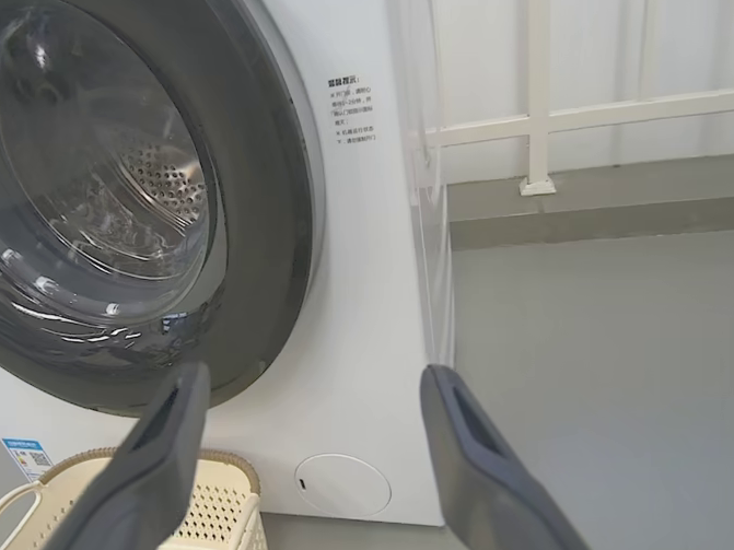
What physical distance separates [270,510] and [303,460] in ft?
0.331

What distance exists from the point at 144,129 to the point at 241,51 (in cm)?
14.8

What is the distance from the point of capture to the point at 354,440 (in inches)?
20.88

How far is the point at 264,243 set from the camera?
0.393 meters

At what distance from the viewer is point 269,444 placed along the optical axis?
1.816 ft

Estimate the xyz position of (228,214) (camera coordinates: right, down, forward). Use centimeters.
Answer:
(-10.5, -4.5, 40.0)

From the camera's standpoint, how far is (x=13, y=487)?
73.5cm

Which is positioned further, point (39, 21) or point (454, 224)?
point (454, 224)

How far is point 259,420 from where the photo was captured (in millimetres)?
540

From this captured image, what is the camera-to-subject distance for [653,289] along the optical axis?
3.227ft

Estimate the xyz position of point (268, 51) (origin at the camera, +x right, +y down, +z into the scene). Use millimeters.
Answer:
(-62, -140, 337)

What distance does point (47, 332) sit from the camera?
1.633 ft

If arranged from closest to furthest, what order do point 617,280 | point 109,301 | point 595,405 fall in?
1. point 109,301
2. point 595,405
3. point 617,280

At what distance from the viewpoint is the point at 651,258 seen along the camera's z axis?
108.0 centimetres

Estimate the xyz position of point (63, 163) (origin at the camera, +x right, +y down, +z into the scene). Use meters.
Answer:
(-0.282, -0.105, 0.473)

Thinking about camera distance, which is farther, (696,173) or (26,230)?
(696,173)

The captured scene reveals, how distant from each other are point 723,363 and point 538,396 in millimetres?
250

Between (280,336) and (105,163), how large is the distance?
228 millimetres

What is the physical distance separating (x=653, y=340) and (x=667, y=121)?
1.961ft

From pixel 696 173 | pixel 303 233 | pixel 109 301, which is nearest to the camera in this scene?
pixel 303 233

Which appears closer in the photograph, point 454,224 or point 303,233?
point 303,233

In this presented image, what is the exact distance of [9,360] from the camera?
1.679ft

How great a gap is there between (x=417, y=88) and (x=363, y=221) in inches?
5.40
